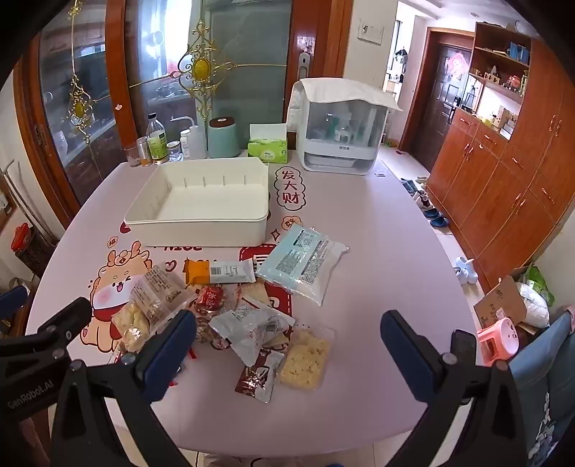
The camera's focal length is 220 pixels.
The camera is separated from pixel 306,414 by 0.257 metres.
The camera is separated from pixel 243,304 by 0.355 metres.
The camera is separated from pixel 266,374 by 0.295 metres.
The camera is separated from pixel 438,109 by 1.969 metres.
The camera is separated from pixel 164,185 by 0.539 metres.
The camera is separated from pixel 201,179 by 0.569 metres.
